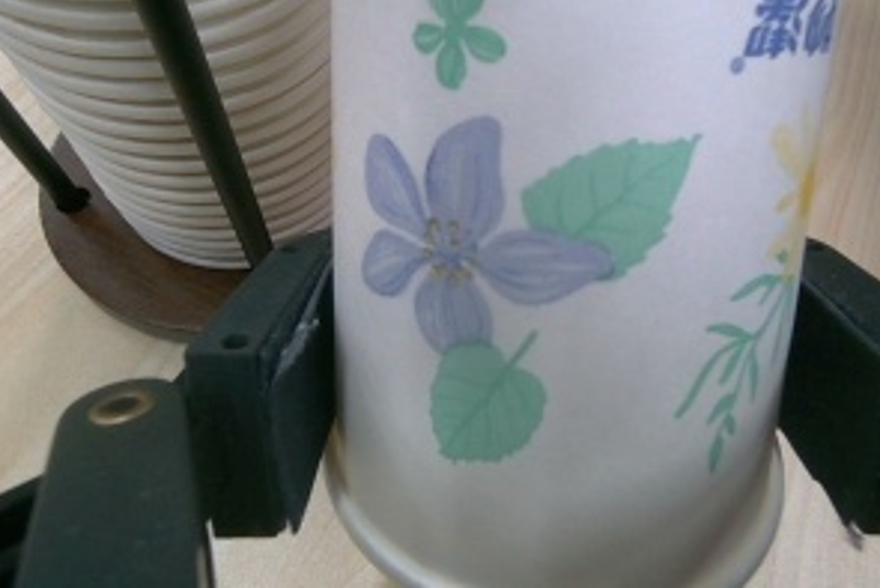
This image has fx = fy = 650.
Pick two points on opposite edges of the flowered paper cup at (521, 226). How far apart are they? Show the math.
Actual size ≈ 4.5 cm
Edge pixels: (337, 225), (803, 230)
Size in pixels = √((803 − 337)² + (230 − 225)²) = 466 px
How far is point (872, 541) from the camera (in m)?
0.163
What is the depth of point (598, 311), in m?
0.055
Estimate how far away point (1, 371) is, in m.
0.160
